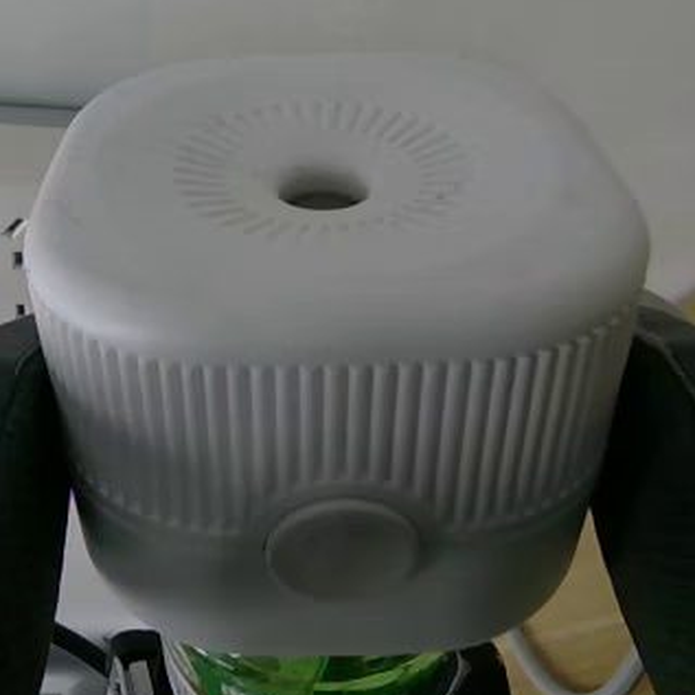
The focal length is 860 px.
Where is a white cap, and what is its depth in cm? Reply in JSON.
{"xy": [334, 283], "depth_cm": 6.8}
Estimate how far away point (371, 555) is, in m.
0.074
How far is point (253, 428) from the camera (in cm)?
6.7
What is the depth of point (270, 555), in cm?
7.3
